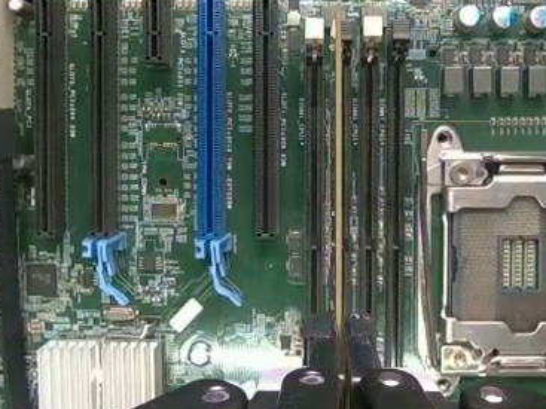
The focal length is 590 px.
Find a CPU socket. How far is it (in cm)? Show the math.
Position in the image: (527, 229)
Edge pixels: (520, 154), (523, 376)
Size in the image = √((523 - 520)² + (376 - 154)²) = 222 px
Real size ≈ 8.3 cm
Depth = focal length × real size / size in the image = 590 × 8.3 / 222 = 22.1 cm
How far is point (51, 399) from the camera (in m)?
0.215
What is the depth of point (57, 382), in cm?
21.6
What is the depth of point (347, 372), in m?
0.122
